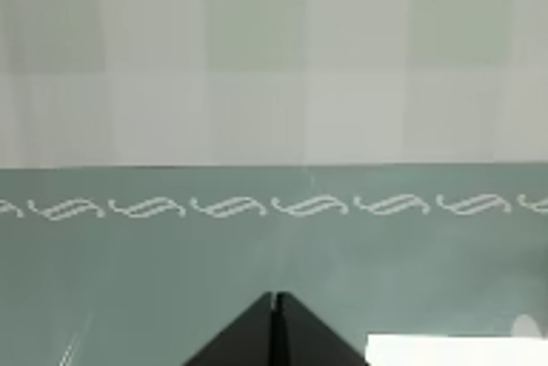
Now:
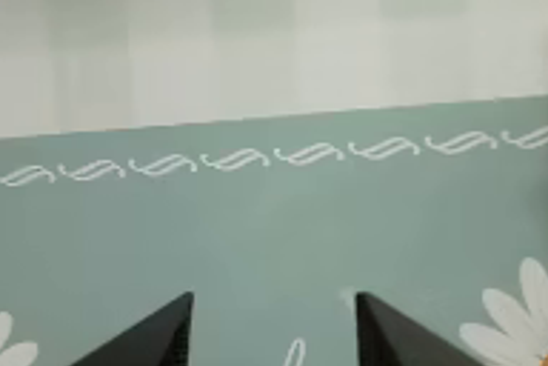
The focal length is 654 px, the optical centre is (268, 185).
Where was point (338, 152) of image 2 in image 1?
[341, 206]
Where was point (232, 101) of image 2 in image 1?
[228, 146]
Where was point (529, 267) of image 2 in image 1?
[523, 321]
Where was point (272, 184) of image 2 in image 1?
[268, 233]
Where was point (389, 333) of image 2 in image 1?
on the gripper
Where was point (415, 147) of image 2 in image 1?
[424, 205]
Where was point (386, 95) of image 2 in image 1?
[400, 152]
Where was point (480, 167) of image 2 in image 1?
[490, 229]
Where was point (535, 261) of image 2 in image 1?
[528, 317]
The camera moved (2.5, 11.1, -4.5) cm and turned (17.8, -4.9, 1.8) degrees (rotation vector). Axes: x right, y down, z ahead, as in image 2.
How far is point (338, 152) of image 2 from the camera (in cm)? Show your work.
In image 1: (341, 206)
Lens distortion: small
With the camera's turn undone = (341, 206) rotated by (-17.8, 4.9, -1.8) degrees = (409, 417)
Shift in y = 417 - 152 = 265 px
Pixels from centre = 417 - 185 = 232 px
Depth = (focal length · move down - pixels from centre · move ahead) / shift = (654 · 11.1 - 232 · (-4.5)) / 265 = (7259.4 - (-1044)) / 265 = 8303.4 / 265 = 31.3 cm
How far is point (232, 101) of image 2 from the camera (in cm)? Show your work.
In image 1: (228, 146)
Lens distortion: small
With the camera's turn undone = (228, 146) rotated by (-17.8, 4.9, -1.8) degrees = (286, 353)
Shift in y = 353 - 101 = 252 px
Pixels from centre = 353 - 185 = 168 px
Depth = (focal length · move down - pixels from centre · move ahead) / shift = (654 · 11.1 - 168 · (-4.5)) / 252 = (7259.4 - (-756)) / 252 = 8015.4 / 252 = 31.8 cm
